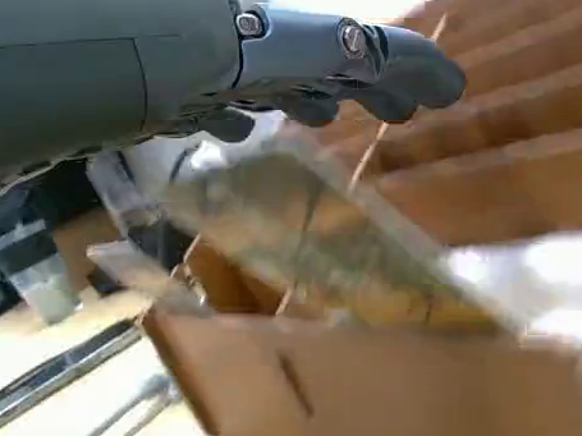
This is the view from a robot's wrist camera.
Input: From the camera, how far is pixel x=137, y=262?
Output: That's 22.2 cm.
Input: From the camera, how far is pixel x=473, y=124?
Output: That's 19.1 cm.
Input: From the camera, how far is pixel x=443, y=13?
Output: That's 25.4 cm.
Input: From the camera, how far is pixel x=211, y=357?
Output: That's 22.4 cm.
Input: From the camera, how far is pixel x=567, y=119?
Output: That's 17.1 cm.
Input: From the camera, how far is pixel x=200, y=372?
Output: That's 24.5 cm.
